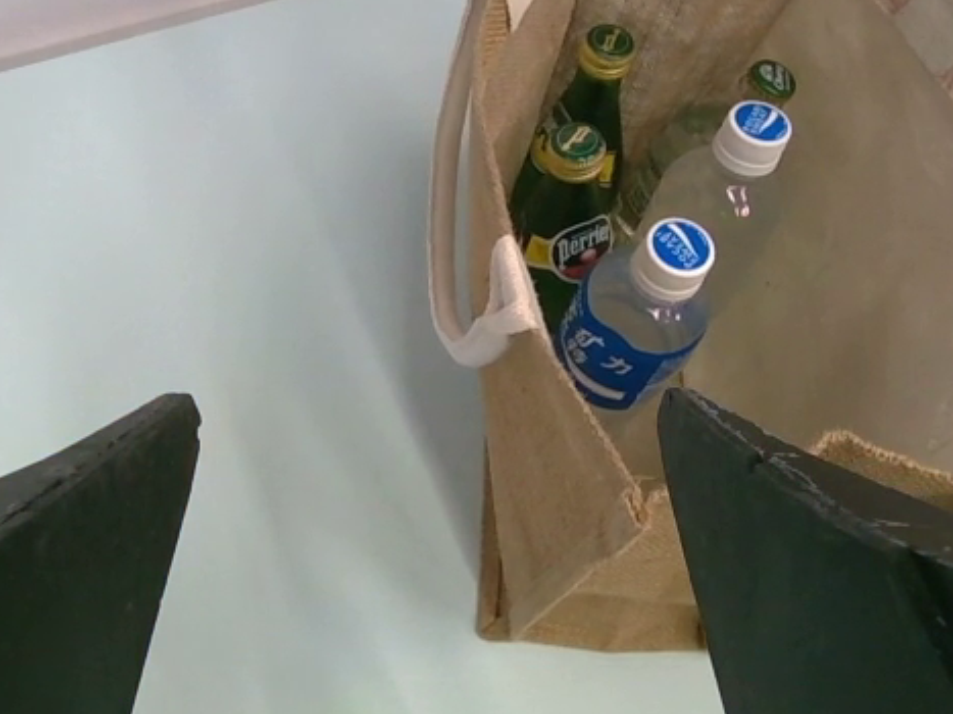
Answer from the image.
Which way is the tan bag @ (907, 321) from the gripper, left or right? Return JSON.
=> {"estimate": "right"}
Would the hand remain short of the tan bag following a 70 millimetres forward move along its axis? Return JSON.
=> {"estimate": true}
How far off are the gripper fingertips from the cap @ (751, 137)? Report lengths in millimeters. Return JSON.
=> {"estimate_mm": 278}
